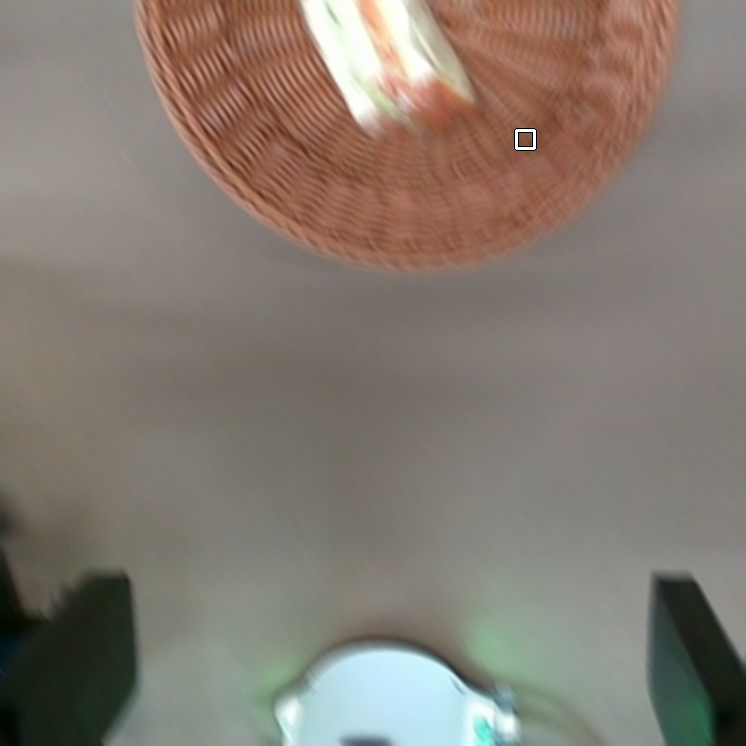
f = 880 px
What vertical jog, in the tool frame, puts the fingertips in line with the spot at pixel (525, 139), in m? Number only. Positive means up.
0.092

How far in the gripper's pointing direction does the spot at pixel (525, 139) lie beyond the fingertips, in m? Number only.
0.395

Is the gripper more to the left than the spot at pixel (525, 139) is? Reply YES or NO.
YES.

